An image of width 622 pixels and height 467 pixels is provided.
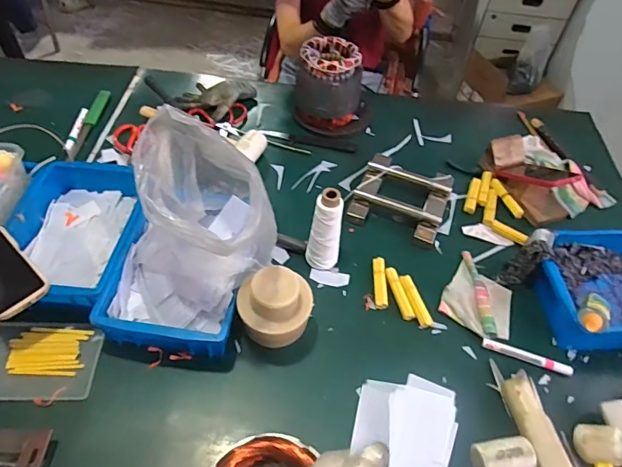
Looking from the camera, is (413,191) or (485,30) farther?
(485,30)

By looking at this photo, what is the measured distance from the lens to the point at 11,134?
850 millimetres

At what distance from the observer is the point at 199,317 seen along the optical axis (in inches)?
27.05

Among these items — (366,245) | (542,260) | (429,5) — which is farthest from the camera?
(429,5)

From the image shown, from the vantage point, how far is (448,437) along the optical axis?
14.70 inches

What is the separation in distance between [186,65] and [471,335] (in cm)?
242.8

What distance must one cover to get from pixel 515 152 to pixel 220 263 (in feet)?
2.353

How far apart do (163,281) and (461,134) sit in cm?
79.5

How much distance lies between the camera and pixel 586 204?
3.187 feet

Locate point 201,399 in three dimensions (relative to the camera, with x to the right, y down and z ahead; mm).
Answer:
(-167, 253, 686)

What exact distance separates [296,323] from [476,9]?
239.7cm

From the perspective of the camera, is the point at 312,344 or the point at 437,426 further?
the point at 312,344

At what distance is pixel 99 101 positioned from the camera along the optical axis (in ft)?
3.534

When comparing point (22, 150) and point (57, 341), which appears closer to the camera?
point (57, 341)

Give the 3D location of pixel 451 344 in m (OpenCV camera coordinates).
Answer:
(0.236, 0.187, 0.757)

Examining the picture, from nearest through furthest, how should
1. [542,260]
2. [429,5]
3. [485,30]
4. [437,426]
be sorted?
[437,426], [542,260], [429,5], [485,30]

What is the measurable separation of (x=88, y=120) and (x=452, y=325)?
91.7 cm

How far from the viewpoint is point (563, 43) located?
7.438 feet

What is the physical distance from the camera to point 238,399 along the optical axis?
0.690 m

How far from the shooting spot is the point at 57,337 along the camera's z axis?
0.718 m

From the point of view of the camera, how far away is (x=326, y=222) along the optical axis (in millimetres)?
742

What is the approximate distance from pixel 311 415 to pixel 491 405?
27.9cm

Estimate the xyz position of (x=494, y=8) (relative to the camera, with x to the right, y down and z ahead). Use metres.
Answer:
(0.936, -1.144, 2.291)
